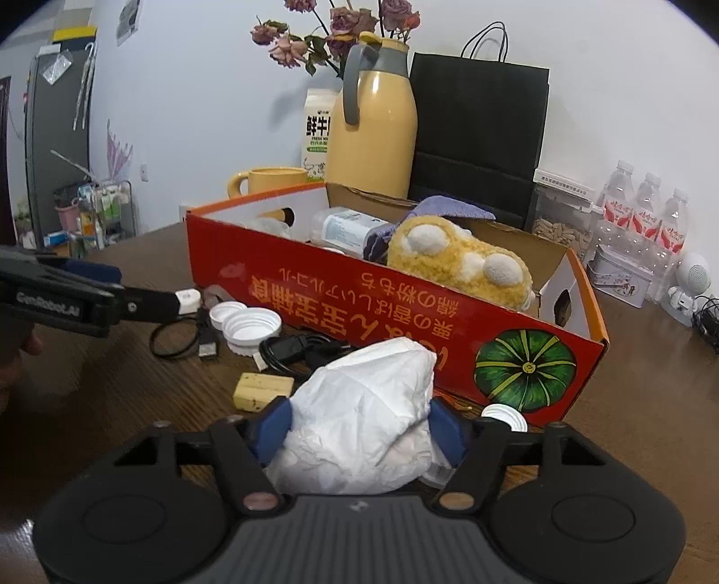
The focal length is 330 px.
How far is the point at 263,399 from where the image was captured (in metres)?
0.17

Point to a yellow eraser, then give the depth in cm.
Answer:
[263,390], 17.6 cm

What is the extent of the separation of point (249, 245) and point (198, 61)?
1181 mm

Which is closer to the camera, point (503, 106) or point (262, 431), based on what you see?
point (262, 431)

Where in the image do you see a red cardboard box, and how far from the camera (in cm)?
(360, 292), 20.1 cm

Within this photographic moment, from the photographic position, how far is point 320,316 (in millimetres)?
226

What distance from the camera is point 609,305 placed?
38.5 cm

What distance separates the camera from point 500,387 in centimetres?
18.4

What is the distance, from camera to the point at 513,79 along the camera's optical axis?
0.38 m

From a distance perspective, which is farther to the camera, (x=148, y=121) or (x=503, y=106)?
(x=148, y=121)

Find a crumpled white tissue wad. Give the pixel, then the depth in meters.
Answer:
(369, 413), 0.115 meters

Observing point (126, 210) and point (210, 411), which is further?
point (126, 210)

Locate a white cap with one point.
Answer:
(503, 416)

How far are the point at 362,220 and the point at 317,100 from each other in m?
0.35

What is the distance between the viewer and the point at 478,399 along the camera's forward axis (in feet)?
0.64

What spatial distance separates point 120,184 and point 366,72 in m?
1.58

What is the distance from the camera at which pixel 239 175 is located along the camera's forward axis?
0.49 metres

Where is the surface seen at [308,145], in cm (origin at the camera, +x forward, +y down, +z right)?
(56.3, -33.9, -9.7)

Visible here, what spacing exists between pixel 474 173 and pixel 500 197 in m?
0.06

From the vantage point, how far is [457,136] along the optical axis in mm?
487

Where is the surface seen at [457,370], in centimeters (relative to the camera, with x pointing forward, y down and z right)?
(19.3, 2.8, 5.9)
